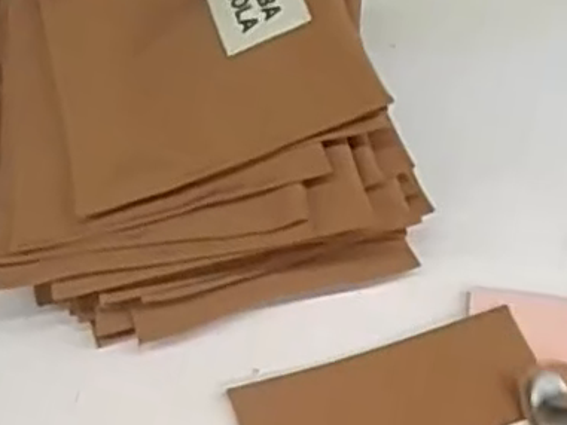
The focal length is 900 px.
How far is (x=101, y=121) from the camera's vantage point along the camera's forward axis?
1.321 feet

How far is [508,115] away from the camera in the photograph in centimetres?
51.2

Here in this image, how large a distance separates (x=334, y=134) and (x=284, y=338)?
0.098 metres

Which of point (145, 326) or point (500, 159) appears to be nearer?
point (145, 326)

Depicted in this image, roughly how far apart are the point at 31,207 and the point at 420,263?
184mm

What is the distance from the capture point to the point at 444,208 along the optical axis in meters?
0.457

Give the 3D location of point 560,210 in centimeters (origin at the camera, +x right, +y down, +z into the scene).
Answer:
(14.4, -0.1, 47.5)

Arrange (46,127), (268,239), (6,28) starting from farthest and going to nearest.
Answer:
(6,28) → (46,127) → (268,239)

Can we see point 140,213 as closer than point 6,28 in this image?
Yes

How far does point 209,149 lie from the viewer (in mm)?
385

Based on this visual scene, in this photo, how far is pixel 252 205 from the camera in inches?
14.81

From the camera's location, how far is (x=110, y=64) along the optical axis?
425mm

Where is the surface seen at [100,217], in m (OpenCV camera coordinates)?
(-0.077, 0.002, 0.376)

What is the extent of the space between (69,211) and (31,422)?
9.4 cm

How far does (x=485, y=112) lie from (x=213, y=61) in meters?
0.175

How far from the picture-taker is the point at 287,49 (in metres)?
0.404

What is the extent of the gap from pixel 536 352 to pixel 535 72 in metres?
0.196

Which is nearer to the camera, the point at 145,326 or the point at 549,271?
the point at 145,326

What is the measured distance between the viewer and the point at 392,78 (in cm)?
51.3

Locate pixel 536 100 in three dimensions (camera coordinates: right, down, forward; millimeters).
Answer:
(144, -63, 522)

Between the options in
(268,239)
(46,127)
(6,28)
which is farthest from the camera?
(6,28)

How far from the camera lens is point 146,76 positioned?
41.6 cm

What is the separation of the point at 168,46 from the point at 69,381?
16.2 centimetres
